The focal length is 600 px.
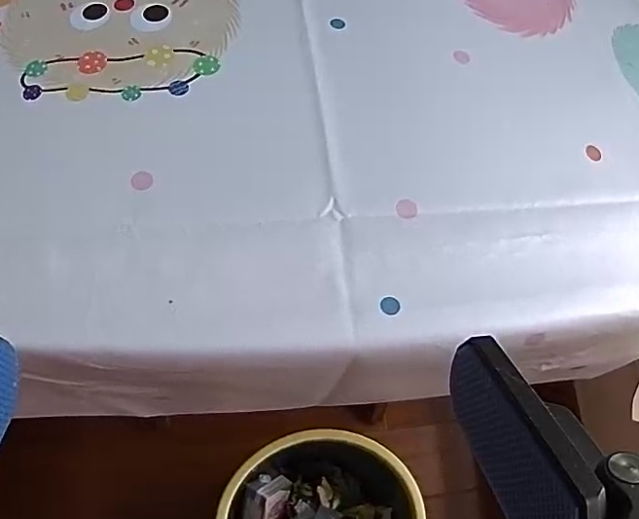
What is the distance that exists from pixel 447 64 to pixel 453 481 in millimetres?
791

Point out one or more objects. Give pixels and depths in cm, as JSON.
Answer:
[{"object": "round bin", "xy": [410, 513], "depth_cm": 77.4}, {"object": "table", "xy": [306, 124], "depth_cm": 40.6}]

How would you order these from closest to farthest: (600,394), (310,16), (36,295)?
(36,295) < (310,16) < (600,394)

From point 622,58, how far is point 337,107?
0.296 m

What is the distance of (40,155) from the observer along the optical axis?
368mm

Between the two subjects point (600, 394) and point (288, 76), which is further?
point (600, 394)

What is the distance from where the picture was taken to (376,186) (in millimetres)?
391

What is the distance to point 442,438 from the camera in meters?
1.034

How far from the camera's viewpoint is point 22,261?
1.098ft

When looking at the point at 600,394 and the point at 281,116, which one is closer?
the point at 281,116

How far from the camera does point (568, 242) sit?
0.393 meters

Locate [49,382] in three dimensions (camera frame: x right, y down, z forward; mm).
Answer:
(-168, 83, 350)

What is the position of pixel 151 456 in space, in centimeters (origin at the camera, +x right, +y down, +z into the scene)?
(-27.5, 34.5, 96.5)

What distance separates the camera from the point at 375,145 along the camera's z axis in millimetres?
405

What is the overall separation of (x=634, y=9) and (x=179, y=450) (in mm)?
928

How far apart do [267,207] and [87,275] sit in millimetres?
119

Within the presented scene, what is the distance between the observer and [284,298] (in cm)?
35.0

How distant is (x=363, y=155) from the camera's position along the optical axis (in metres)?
0.400
